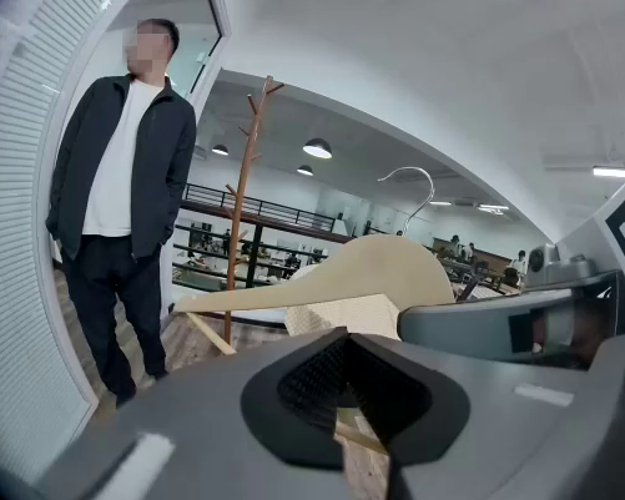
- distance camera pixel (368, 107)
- Pixel (368, 107) sits about 1458mm away.
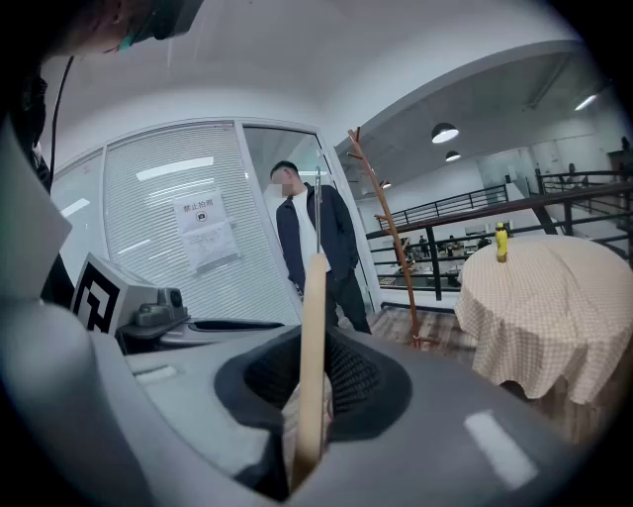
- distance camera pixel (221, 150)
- Pixel (221, 150) sits about 914mm away.
